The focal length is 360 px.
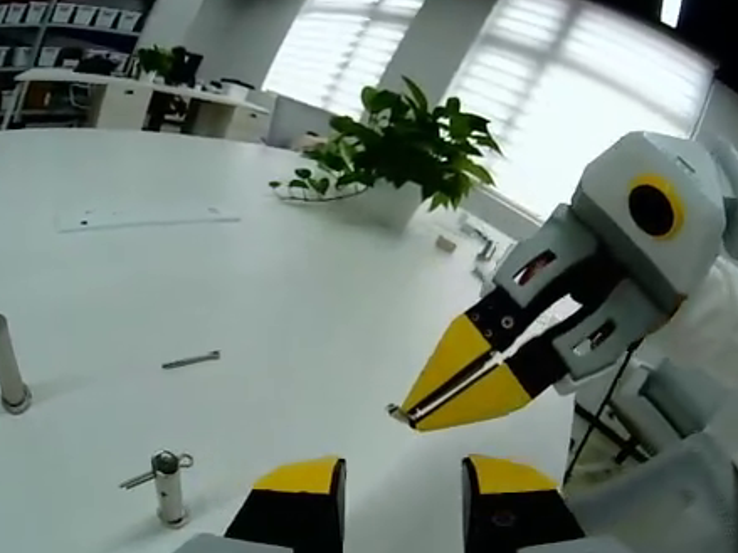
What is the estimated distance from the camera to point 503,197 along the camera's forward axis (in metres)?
2.264

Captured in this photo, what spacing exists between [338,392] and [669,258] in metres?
0.270

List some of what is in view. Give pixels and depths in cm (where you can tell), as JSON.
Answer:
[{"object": "bare pin", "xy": [2, 363]}, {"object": "tabletop", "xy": [310, 300], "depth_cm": 42.0}, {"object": "metal pin", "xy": [170, 486], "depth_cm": 12.2}, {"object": "loose cotter pin", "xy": [192, 360], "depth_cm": 25.7}]

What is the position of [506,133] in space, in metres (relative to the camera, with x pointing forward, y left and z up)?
(2.205, -0.934, 1.013)

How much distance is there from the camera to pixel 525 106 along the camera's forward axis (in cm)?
210.3

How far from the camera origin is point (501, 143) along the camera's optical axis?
2.235 metres

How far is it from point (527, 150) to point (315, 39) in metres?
2.579

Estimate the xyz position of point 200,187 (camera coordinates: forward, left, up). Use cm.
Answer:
(59.2, 31.1, 16.8)

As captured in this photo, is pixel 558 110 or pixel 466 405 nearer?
pixel 466 405

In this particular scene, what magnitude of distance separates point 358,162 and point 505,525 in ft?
2.601

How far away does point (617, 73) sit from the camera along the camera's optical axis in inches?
66.21

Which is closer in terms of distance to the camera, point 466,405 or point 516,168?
point 466,405

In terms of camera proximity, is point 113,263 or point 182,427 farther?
point 113,263

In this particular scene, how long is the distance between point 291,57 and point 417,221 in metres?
3.369

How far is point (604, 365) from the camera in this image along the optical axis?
127mm

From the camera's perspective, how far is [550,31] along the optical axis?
1.893 metres

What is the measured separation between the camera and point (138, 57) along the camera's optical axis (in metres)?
2.135

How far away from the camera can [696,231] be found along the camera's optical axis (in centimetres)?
9.3
